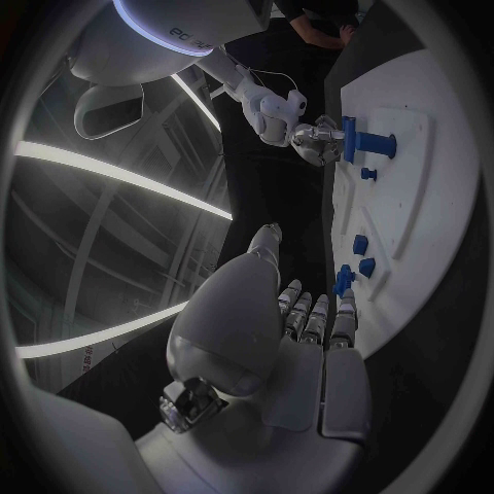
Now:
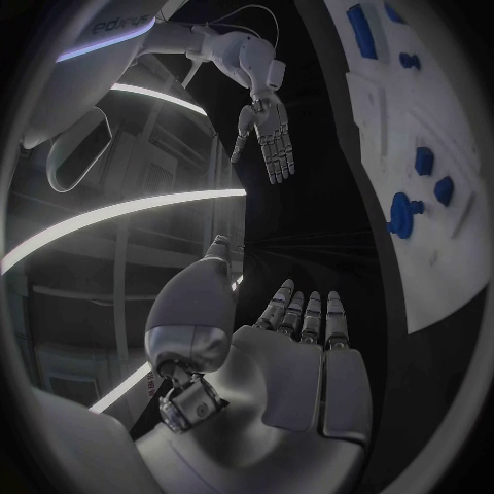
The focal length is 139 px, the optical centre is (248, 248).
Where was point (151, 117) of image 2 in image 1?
[172, 105]
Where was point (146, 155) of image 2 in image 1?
[155, 136]
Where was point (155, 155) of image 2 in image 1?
[163, 141]
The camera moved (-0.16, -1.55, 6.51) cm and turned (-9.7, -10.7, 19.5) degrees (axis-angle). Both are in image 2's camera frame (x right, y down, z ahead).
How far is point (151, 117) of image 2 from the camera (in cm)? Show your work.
Same point in image 1: (172, 105)
Lens distortion: too large to triangulate
Depth ≈ 198.2 cm
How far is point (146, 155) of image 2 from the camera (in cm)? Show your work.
Same point in image 1: (155, 136)
Lens distortion: too large to triangulate
Depth ≈ 202.8 cm
